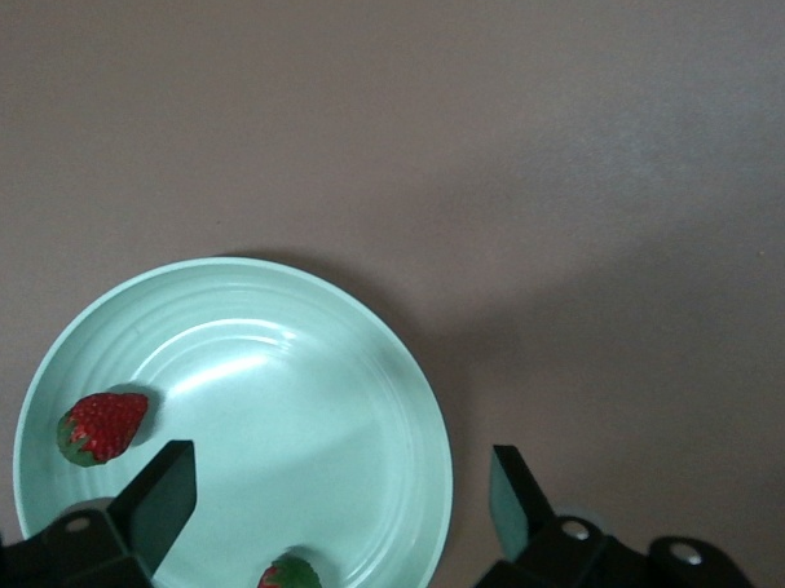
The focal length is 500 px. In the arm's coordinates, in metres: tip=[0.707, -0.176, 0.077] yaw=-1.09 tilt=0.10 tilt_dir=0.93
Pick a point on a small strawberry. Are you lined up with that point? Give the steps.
Small strawberry: at (96, 429)
Going straight down, the gripper lands at: (360, 415)
Error right in the picture ≈ -0.115 m
Error up in the picture ≈ -0.001 m
Picture right, in the arm's axes = (cos(yaw), sin(yaw)) = (cos(-1.09), sin(-1.09)) = (0.462, -0.887)
Picture up, in the arm's axes = (-sin(yaw), cos(yaw)) = (0.887, 0.462)
Move = error right × picture right + error up × picture up = -0.115 × (0.462, -0.887) + (-0.001) × (0.887, 0.462) = (-0.054, 0.102) m
Goal = tip + move = (0.707, -0.176) + (-0.054, 0.102) = (0.653, -0.074) m
Distance to move = √((-0.054)² + 0.102²) = 0.115 m
Lined up (within 0.02 m)? 0.115 ≥ 0.02, so no
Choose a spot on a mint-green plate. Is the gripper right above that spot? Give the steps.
Mint-green plate: at (307, 407)
Going straight down, the gripper lands at: (360, 415)
Error right in the picture ≈ -0.025 m
Error up in the picture ≈ 0.003 m
Picture right, in the arm's axes = (cos(yaw), sin(yaw)) = (cos(-1.09), sin(-1.09)) = (0.462, -0.887)
Picture up, in the arm's axes = (-sin(yaw), cos(yaw)) = (0.887, 0.462)
Move = error right × picture right + error up × picture up = -0.025 × (0.462, -0.887) + 0.003 × (0.887, 0.462) = (-0.009, 0.024) m
Goal = tip + move = (0.707, -0.176) + (-0.009, 0.024) = (0.698, -0.152) m
Distance to move = √((-0.009)² + 0.024²) = 0.026 m
Lined up (within 0.02 m)? 0.026 ≥ 0.02, so no
